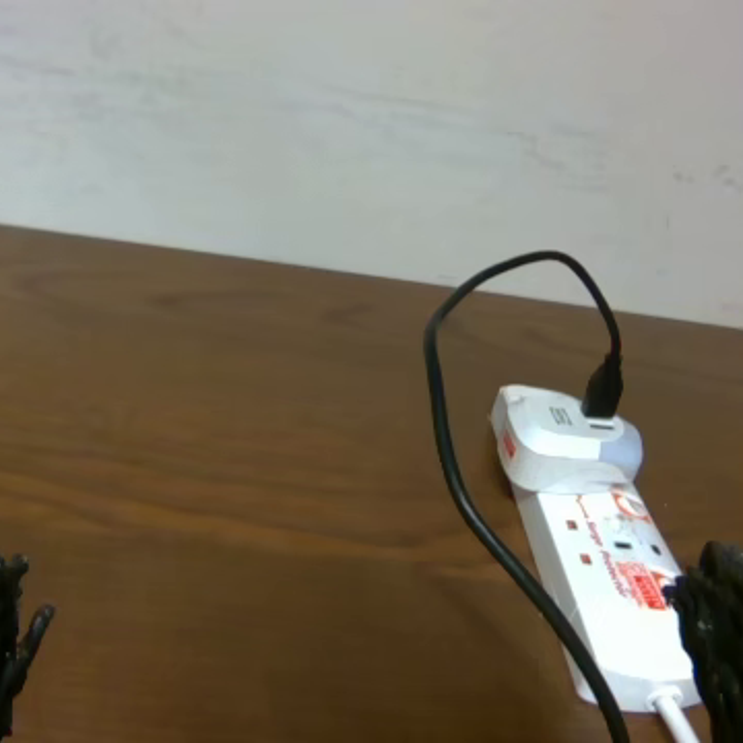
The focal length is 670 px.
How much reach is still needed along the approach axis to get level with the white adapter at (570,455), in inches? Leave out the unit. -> 8
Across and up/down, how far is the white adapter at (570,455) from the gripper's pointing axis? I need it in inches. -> right by 5 / down by 4
